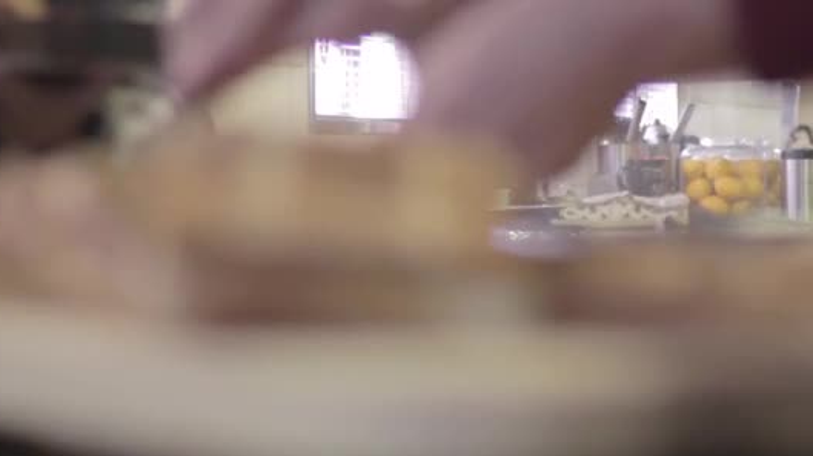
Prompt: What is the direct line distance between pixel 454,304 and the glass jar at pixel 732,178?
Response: 2.598 metres

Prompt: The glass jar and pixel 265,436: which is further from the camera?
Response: the glass jar

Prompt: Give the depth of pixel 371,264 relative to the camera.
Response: 1.056 metres

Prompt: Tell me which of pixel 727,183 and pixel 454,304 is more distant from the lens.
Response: pixel 727,183

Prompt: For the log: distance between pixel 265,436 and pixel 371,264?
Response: 0.117 metres

